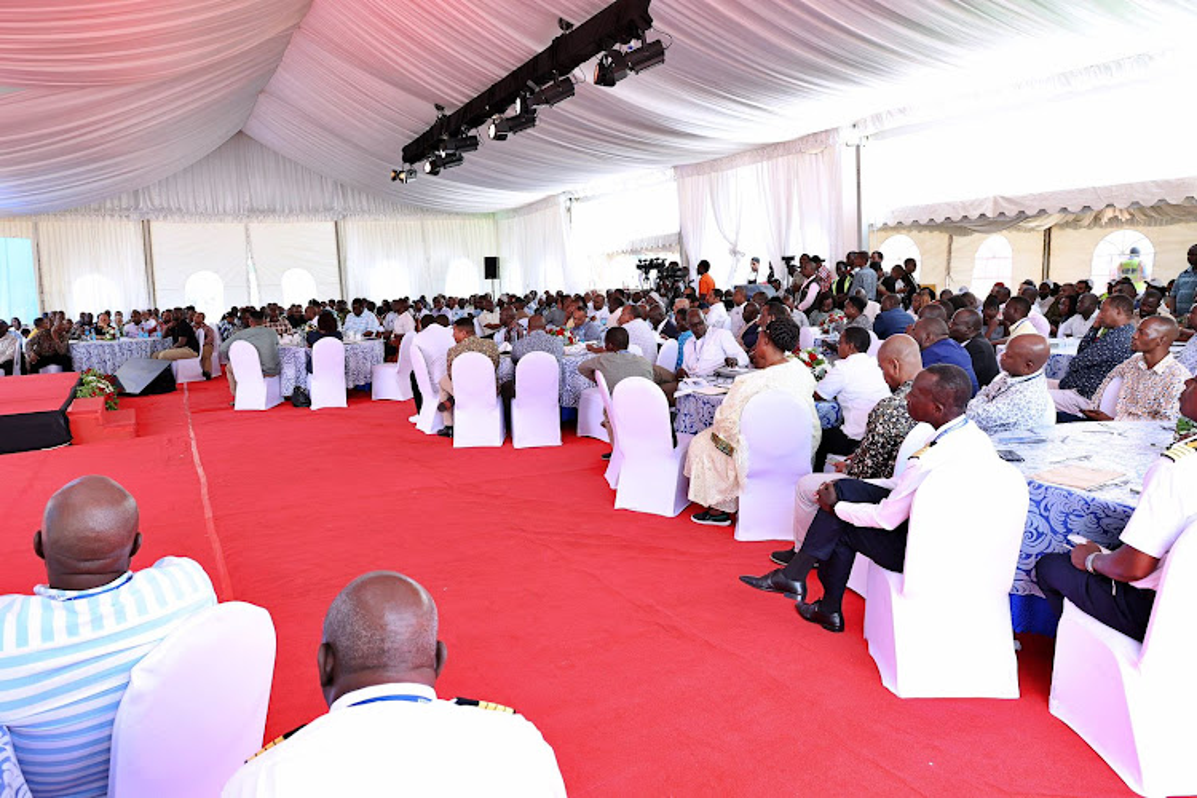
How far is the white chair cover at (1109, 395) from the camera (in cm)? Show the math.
Endpoints: (1115, 376), (1107, 418)
Actual size ≈ 24.7 cm
Apparent size = √((1115 - 1107)² + (418 - 376)²) = 43 px
Focal length ≈ 850 px
Depth = focal length · actual size / apparent size = 850 · 24.7 / 43 = 488.3 cm
